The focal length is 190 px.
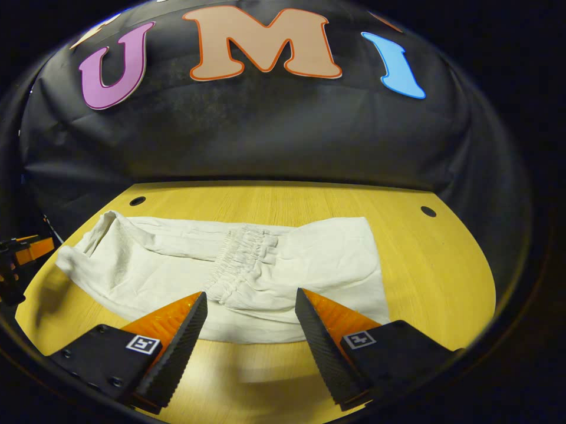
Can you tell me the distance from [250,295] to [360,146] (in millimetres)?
464

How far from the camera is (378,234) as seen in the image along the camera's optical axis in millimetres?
360

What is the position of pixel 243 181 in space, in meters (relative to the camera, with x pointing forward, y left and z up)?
(0.534, 0.112, 0.101)

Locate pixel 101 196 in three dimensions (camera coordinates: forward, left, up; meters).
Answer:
(0.469, 0.687, 0.078)

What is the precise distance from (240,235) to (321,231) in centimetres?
13.1

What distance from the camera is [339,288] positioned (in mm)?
214

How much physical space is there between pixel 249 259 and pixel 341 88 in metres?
0.480

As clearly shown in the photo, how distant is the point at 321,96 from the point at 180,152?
40.2 cm

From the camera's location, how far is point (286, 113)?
39.5 cm

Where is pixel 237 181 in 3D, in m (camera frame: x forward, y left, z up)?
(0.534, 0.130, 0.102)

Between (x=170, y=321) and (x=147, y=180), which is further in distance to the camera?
(x=147, y=180)

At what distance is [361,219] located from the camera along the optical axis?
0.328 metres

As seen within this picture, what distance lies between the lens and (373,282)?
0.225 metres

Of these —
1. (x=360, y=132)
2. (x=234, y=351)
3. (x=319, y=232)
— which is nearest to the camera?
(x=234, y=351)

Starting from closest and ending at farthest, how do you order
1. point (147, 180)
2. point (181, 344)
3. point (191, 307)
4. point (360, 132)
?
1. point (181, 344)
2. point (191, 307)
3. point (360, 132)
4. point (147, 180)

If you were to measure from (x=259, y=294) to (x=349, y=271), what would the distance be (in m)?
0.122

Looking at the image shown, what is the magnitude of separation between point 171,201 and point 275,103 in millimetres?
391

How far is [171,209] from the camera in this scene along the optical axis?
1.340 ft

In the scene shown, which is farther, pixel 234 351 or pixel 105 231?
pixel 105 231

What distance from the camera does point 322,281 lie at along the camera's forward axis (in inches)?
8.64

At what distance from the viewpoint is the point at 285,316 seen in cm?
18.8

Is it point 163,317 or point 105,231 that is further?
point 105,231

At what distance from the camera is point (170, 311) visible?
0.096 m
